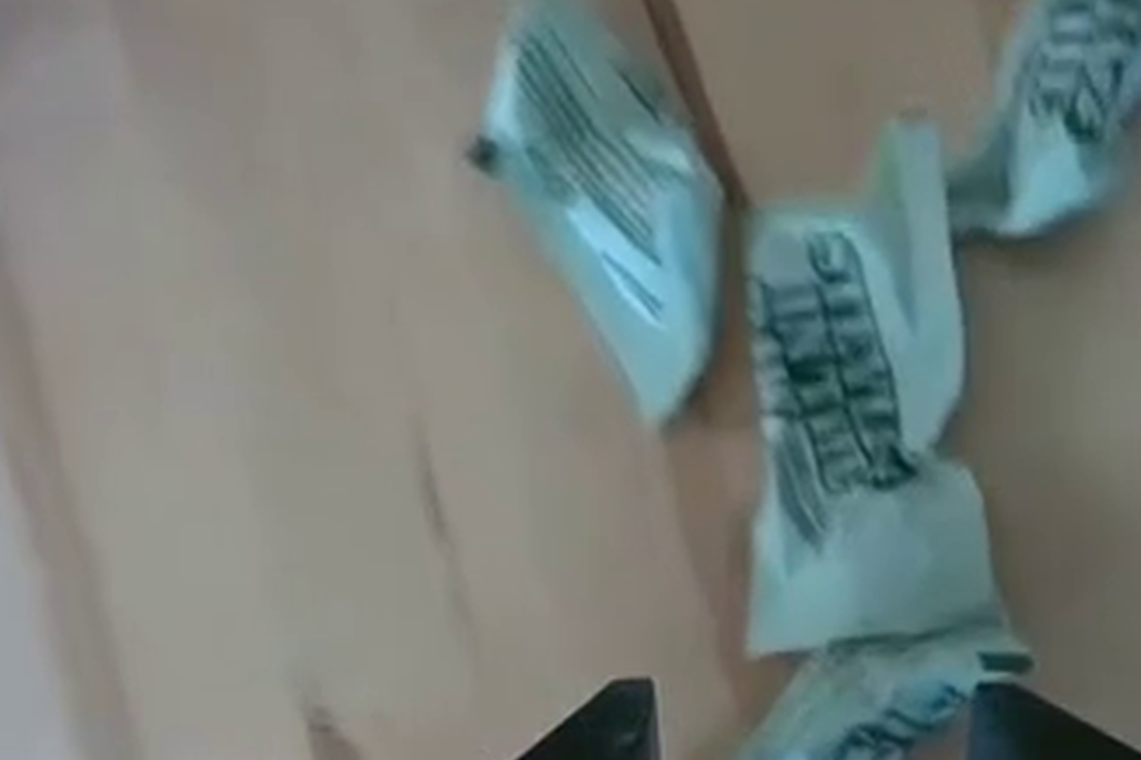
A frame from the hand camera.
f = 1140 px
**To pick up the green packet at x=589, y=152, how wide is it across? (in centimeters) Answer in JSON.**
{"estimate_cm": 2.4}

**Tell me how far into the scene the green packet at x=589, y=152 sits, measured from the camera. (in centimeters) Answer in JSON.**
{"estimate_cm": 14.2}

